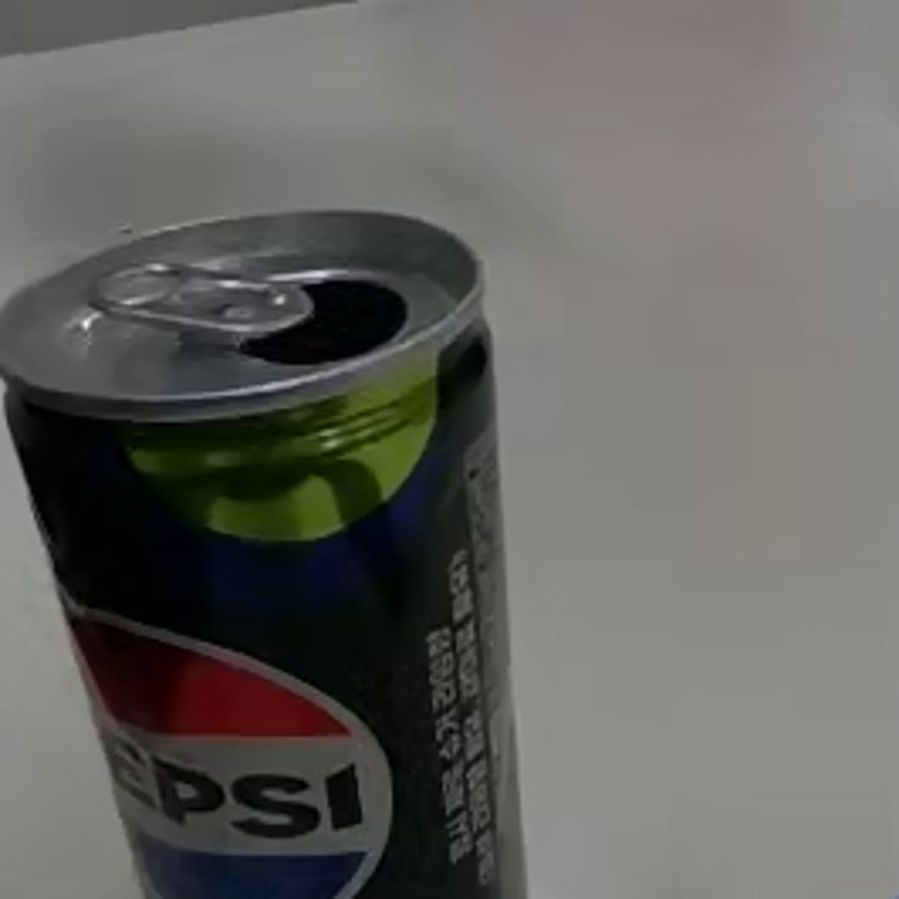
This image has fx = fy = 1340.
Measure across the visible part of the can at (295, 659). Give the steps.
Physical size: about 4.7 cm
Edge pixels: (86, 683), (506, 636)
Size in pixels = sqrt((506 - 86)^2 + (683 - 636)^2) = 423 px
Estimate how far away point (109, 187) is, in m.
0.538
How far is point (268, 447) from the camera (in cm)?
12.1
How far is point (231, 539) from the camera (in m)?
0.125
